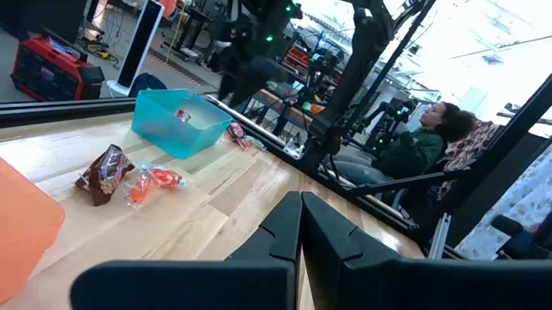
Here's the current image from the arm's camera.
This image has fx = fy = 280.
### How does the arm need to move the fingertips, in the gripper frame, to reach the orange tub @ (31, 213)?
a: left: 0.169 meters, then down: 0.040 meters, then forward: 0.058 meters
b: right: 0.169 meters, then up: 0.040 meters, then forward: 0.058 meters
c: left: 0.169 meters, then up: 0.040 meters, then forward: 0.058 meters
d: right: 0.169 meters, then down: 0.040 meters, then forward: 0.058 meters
a: left: 0.169 meters, then down: 0.040 meters, then forward: 0.058 meters

